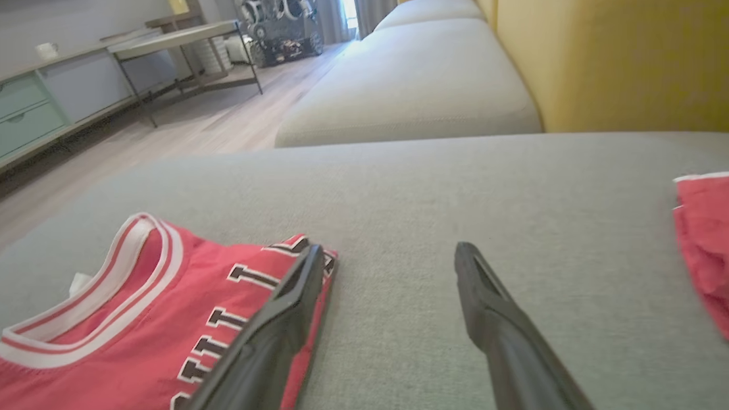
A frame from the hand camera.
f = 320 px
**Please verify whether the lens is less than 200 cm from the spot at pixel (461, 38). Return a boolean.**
true

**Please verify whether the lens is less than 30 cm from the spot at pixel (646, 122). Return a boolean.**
false

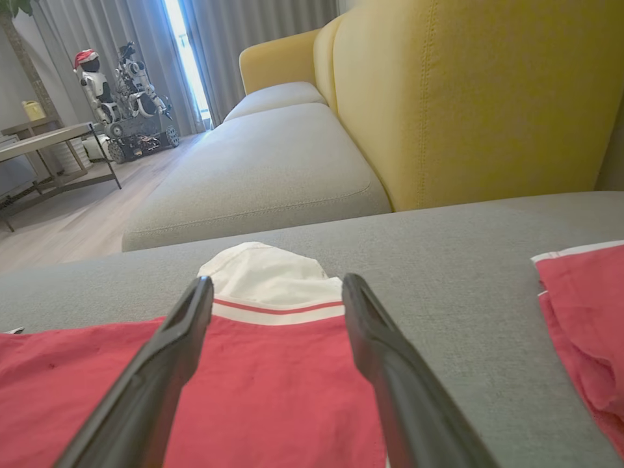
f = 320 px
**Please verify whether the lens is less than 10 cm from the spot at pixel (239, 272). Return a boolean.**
false

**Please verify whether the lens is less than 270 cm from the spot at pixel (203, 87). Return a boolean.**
false

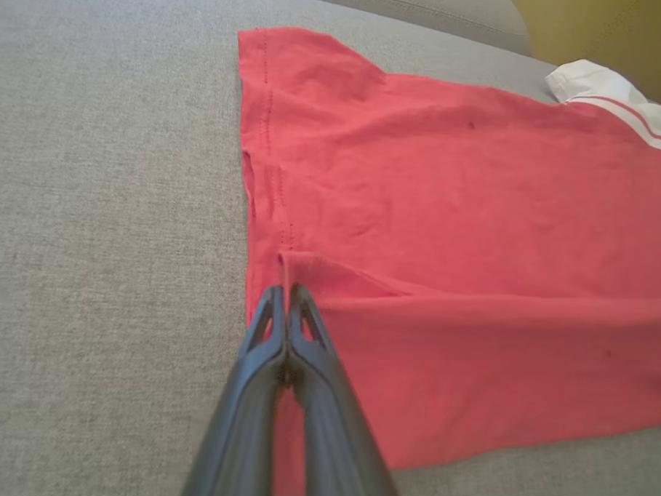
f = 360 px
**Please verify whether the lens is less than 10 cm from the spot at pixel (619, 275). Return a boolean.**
false

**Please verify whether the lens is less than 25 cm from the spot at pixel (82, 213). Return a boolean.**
true

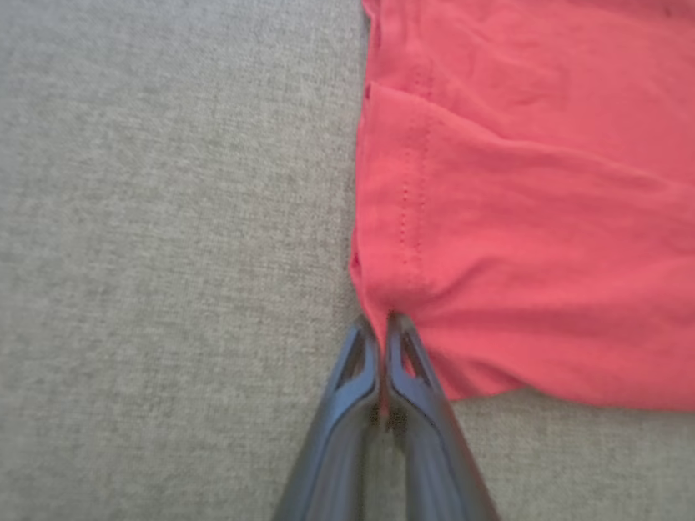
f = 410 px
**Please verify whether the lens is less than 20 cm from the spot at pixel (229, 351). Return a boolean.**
true

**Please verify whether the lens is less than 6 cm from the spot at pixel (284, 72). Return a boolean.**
false

